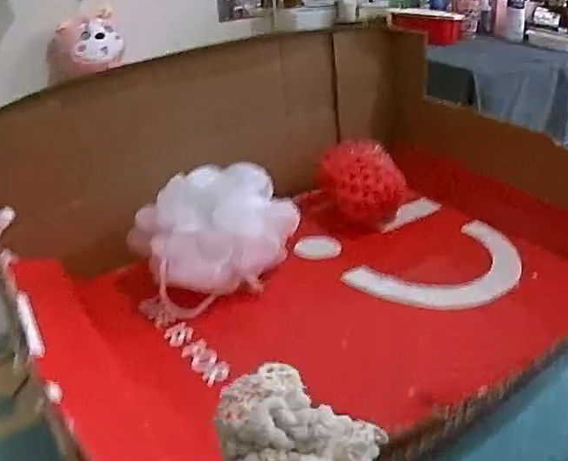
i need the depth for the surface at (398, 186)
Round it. 38 centimetres
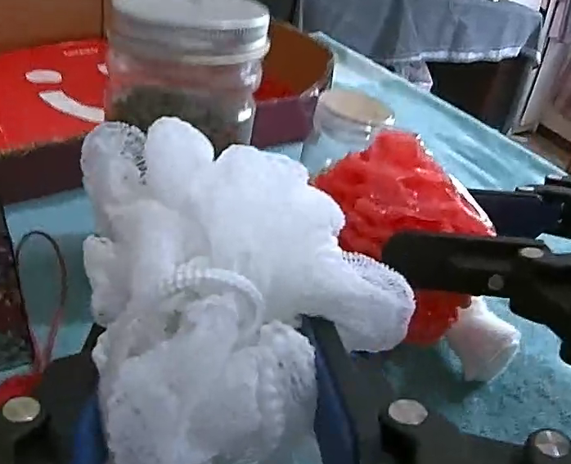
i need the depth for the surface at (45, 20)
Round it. 42 centimetres
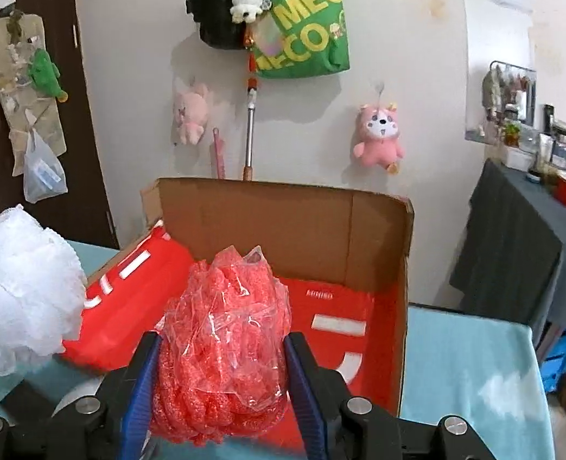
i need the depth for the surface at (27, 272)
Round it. 14 centimetres
